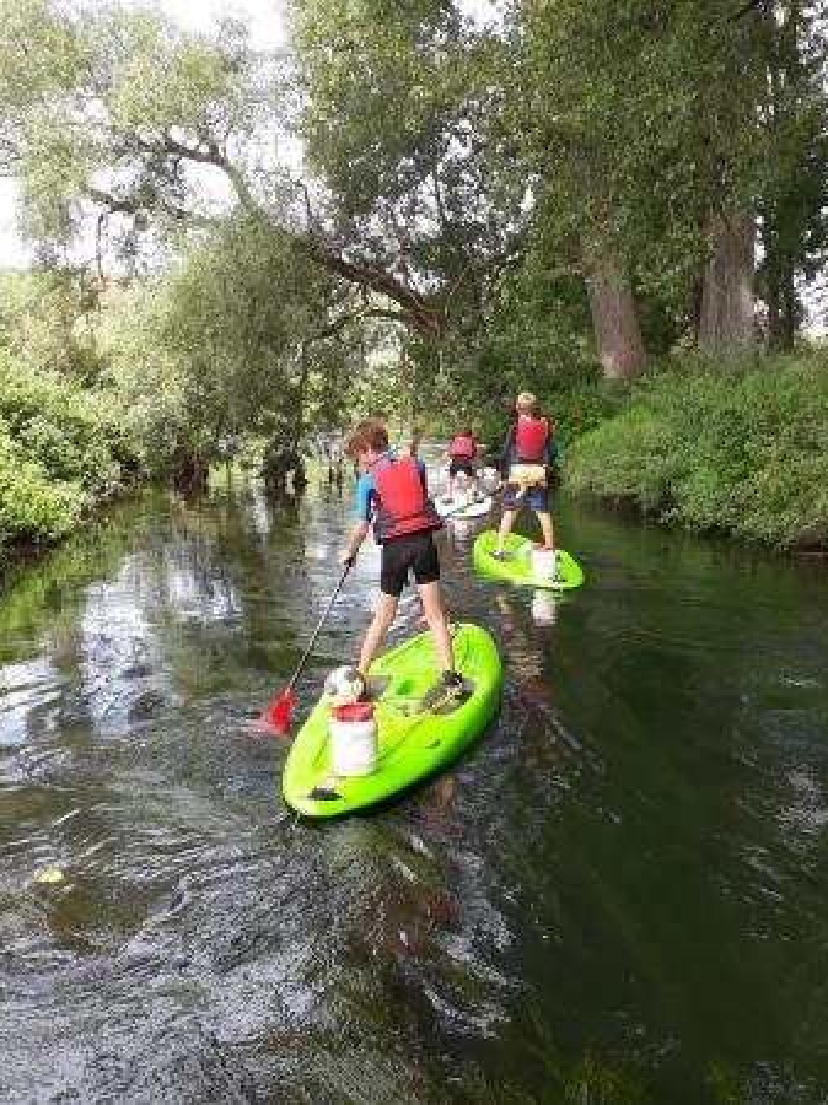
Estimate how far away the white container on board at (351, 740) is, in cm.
506.6
